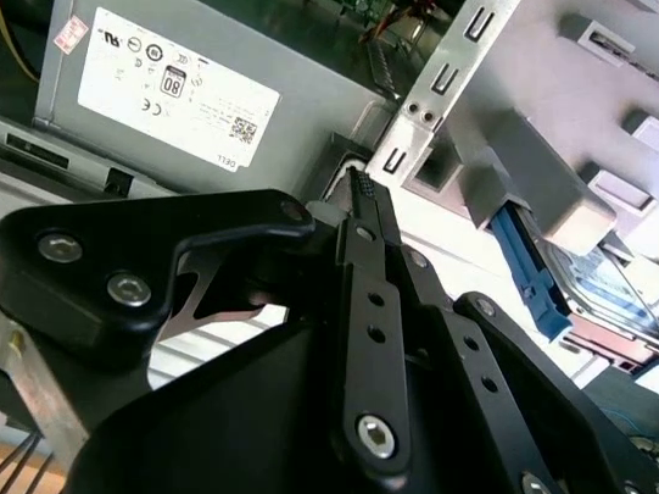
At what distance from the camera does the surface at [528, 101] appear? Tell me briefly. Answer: The surface at [528, 101] appears at a camera distance of 34.5 cm.
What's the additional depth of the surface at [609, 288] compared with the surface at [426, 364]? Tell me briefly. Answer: With the surface at [426, 364] set to zero depth, the surface at [609, 288] sits at 21.5 cm.
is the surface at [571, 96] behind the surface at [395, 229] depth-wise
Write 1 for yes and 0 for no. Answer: 1
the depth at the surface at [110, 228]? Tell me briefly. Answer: The surface at [110, 228] is at a depth of 8.3 cm.
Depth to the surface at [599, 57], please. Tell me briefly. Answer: The estimated depth of the surface at [599, 57] from the camera is 32.4 cm.
